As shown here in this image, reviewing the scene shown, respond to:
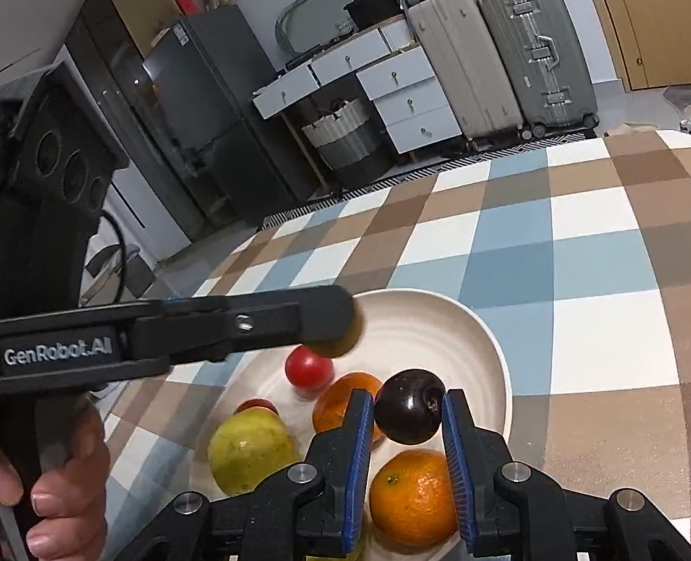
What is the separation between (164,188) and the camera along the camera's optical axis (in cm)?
310.9

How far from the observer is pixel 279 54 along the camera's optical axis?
2.332 meters

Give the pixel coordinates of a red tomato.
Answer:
(308, 368)

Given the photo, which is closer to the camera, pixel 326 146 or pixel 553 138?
pixel 553 138

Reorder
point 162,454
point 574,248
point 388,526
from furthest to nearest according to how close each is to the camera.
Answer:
point 162,454 → point 574,248 → point 388,526

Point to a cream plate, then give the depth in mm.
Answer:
[487, 351], 187 mm

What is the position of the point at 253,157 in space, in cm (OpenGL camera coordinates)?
(-62.7, 81.3, -238.3)

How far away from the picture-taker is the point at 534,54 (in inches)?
53.64

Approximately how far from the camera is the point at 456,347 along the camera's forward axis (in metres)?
0.217

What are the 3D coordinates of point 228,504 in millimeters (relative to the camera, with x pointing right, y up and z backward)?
(-29, -50, -73)

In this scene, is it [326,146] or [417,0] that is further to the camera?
[326,146]

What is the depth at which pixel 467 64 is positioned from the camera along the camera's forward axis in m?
1.546

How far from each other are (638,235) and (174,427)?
44.3 cm

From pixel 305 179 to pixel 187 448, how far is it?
92.87 inches

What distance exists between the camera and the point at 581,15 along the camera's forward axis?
1.468 metres

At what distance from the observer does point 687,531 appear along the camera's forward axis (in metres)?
0.077

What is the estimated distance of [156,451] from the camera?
32.1 cm

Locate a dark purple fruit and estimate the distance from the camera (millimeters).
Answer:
(408, 407), 124 millimeters

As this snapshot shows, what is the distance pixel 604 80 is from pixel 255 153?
223.8 cm

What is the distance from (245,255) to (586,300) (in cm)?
52.6
